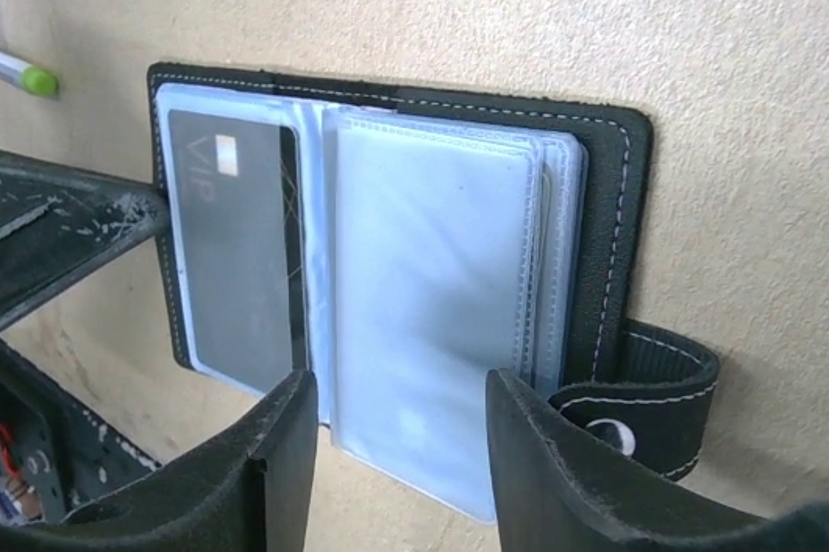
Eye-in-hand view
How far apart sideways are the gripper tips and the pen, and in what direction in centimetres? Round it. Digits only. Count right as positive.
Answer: -14
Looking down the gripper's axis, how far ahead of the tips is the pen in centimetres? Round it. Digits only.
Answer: 14
